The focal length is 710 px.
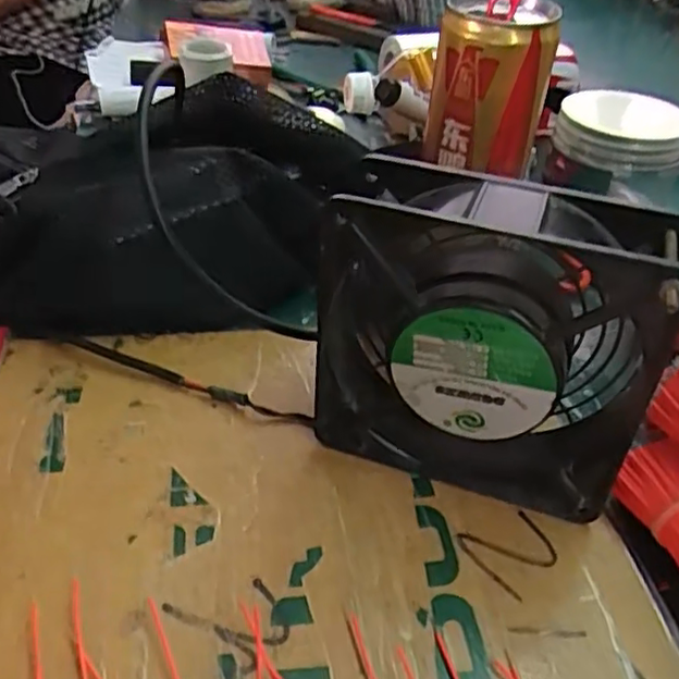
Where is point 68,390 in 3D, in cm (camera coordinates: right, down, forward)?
(-12.6, 2.4, 32.7)

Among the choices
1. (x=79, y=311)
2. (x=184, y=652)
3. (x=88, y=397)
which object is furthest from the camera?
(x=79, y=311)

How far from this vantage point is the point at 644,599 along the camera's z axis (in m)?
0.258

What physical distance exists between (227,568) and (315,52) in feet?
2.110

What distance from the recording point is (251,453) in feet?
1.007

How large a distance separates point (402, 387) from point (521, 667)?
10.4cm

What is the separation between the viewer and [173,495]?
0.285m

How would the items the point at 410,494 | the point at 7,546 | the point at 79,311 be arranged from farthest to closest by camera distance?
the point at 79,311, the point at 410,494, the point at 7,546

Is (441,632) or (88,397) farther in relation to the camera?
(88,397)

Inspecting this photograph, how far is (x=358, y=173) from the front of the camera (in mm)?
267

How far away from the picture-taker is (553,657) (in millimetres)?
240

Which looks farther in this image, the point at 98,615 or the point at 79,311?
the point at 79,311

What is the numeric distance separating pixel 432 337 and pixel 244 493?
10.2 cm

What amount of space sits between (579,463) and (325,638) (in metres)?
0.116

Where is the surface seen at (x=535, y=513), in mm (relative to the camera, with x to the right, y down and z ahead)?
(79, 70, 285)

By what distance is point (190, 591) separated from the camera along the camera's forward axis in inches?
9.89

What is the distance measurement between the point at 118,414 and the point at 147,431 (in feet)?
0.057

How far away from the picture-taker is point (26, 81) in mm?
1075

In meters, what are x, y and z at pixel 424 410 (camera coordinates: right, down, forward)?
(0.033, 0.028, 0.275)

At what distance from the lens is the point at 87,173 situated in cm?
35.7

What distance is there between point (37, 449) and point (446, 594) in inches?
6.99

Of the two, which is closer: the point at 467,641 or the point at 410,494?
the point at 467,641

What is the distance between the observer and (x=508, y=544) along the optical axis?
10.81 inches
